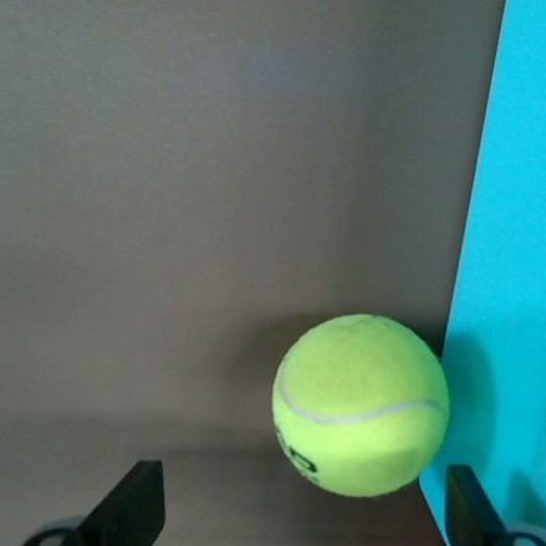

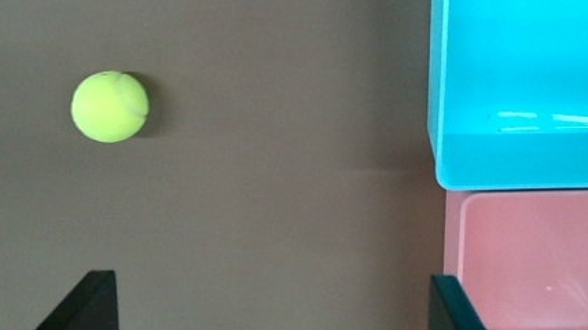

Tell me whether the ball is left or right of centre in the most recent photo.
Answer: left
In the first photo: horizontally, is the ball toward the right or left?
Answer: right
